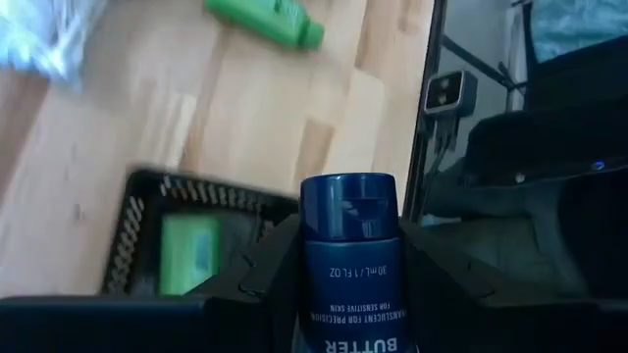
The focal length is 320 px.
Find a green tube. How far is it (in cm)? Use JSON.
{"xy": [276, 18], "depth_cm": 26.9}
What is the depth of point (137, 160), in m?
0.232
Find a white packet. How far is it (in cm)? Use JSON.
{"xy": [46, 25], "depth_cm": 19.8}
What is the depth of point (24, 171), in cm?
20.0
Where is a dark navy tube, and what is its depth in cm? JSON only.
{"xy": [354, 320], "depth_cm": 7.8}
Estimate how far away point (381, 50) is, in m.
0.365
